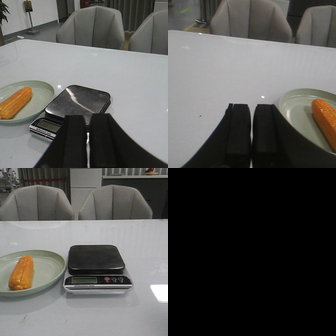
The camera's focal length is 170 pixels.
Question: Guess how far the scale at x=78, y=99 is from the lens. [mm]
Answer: 463

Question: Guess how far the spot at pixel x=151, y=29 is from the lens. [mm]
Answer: 1052

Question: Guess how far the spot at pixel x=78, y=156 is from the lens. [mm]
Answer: 77

